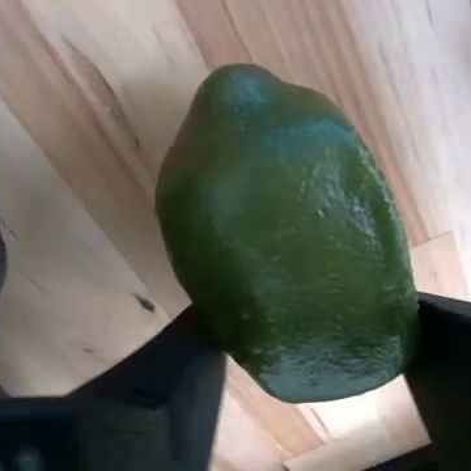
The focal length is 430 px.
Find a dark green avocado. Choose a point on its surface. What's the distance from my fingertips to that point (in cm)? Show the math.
Where the fingertips would meet: pixel (307, 308), depth ≈ 10.9 cm
Dark green avocado: pixel (287, 229), depth ≈ 7.2 cm
Ahead = object depth - fingertip depth = 7.2 - 10.9 = -3.7 cm
Right of the fingertips ≈ -0.7 cm
Down from the fingertips ≈ -2.0 cm
Straight-line distance = √(ahead² + right² + down²) = √((-3.7)² + (-0.7)² + (-2.0)²) = 4.3 cm
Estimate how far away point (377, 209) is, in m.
0.074
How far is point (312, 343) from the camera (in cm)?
8.0
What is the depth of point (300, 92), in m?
0.076
